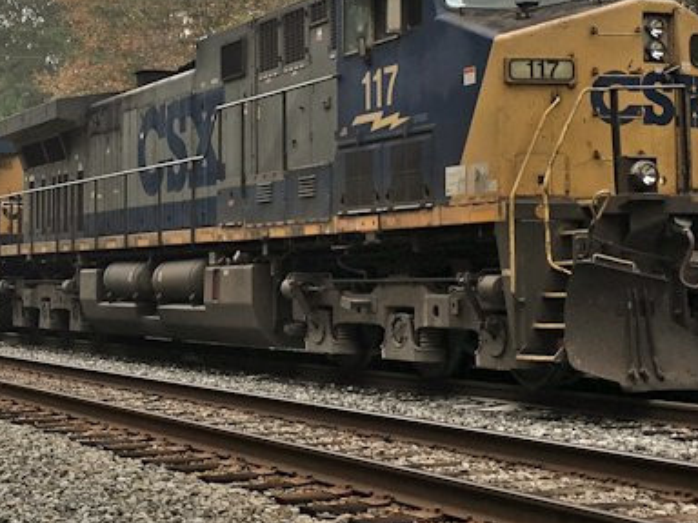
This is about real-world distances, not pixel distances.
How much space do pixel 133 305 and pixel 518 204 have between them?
7814mm

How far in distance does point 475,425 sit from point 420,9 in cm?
380

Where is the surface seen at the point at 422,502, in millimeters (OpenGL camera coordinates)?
(361, -1203, -6513)

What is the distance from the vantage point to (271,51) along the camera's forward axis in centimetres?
1362

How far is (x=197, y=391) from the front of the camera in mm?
11413

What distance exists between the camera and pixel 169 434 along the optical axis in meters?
8.89

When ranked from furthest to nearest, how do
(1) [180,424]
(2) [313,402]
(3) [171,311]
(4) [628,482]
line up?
(3) [171,311] > (2) [313,402] > (1) [180,424] > (4) [628,482]

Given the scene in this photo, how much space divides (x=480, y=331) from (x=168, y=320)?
18.8 ft

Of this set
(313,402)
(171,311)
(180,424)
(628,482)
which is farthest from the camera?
(171,311)

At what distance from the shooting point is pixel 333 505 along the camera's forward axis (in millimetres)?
6501

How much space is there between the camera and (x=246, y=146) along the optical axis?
1389cm

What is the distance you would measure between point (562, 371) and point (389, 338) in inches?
74.9

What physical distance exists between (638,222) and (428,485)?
3956 mm

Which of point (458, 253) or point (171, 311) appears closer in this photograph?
point (458, 253)

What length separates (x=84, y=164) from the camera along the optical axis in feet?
61.3

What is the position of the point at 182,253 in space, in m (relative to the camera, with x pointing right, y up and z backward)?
(-2.06, 0.10, -15.53)

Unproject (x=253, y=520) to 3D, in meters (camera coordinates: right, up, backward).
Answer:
(-0.47, -1.25, -6.22)

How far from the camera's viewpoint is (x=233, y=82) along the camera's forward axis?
14.4m

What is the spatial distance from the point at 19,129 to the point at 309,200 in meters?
9.30

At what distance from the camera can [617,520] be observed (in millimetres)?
5446

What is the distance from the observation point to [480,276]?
10.4m

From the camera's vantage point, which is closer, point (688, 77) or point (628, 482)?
point (628, 482)

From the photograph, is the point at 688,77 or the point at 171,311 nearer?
the point at 688,77
